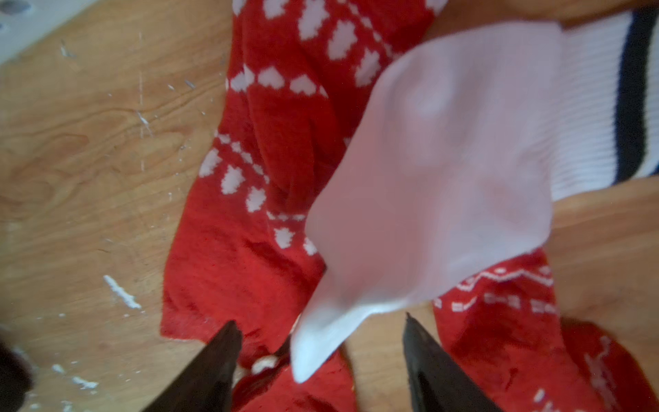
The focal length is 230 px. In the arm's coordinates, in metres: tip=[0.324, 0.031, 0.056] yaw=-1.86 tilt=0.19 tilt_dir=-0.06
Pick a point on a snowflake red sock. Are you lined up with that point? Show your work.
Snowflake red sock: pixel (312, 50)
Going straight down, the gripper lands at: (326, 270)
Gap right in the picture ≈ -0.007 m
Gap up in the picture ≈ 0.104 m
Picture right, in the arm's axes = (cos(yaw), sin(yaw)) = (cos(-1.86), sin(-1.86)) = (-0.285, -0.958)
Picture up, in the arm's axes = (-sin(yaw), cos(yaw)) = (0.958, -0.285)
Move = gap right * picture right + gap up * picture up = -0.007 * (-0.285, -0.958) + 0.104 * (0.958, -0.285) = (0.102, -0.023) m
Goal = tip + move = (0.324, 0.031) + (0.102, -0.023) = (0.426, 0.008) m
Distance to move = sqrt(0.102^2 + (-0.023)^2) = 0.105 m
Lined up (within 0.02 m)? 0.105 >= 0.02, so no
